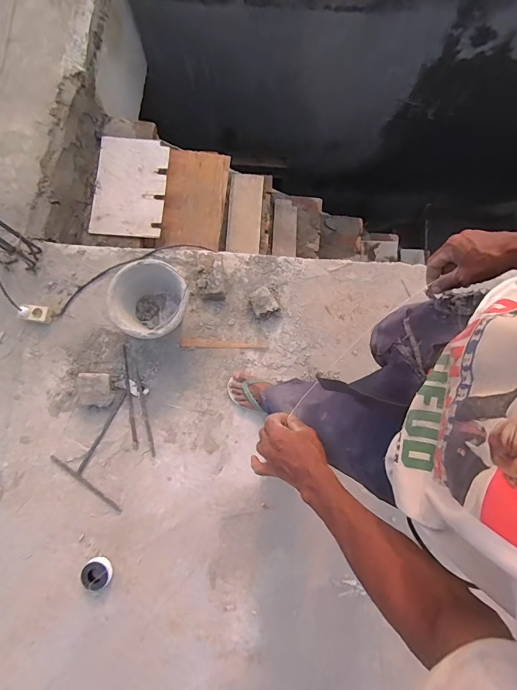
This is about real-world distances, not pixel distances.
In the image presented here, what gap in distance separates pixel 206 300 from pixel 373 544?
1095 mm

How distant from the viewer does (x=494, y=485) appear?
24.6cm

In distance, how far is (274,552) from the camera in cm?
125.9

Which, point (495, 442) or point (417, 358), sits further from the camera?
point (417, 358)

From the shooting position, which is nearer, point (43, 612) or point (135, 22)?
point (43, 612)

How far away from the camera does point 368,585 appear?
42.5 cm

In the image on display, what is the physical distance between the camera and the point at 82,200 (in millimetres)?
1665

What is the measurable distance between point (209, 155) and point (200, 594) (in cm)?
184.5

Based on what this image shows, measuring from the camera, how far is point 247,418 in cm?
133.2

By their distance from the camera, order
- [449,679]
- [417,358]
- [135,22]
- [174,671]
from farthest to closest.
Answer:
1. [135,22]
2. [174,671]
3. [417,358]
4. [449,679]

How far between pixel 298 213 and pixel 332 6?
107.7 cm

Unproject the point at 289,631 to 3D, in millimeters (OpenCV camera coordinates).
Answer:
(98, 892, 1228)

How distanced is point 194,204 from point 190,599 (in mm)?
1618

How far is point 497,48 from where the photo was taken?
2142mm

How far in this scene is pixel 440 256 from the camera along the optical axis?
59.6 centimetres

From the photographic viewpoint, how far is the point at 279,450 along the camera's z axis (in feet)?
1.965

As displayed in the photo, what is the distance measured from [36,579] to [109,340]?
0.788 metres

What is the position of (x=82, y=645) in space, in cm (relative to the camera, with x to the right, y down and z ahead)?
(-54.6, 93.5, 122.6)

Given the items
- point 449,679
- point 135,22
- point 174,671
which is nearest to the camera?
point 449,679

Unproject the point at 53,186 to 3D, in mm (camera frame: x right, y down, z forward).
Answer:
(-772, -596, 1486)

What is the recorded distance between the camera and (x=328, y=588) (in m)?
1.232

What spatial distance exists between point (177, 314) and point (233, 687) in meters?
1.233
